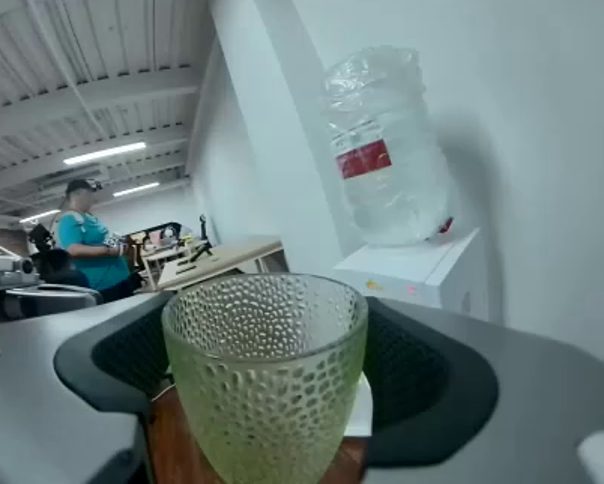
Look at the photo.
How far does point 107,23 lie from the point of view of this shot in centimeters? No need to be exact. 96 cm.
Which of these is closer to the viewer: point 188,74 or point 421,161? Point 421,161.
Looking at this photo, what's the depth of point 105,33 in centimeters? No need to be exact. 105 cm.
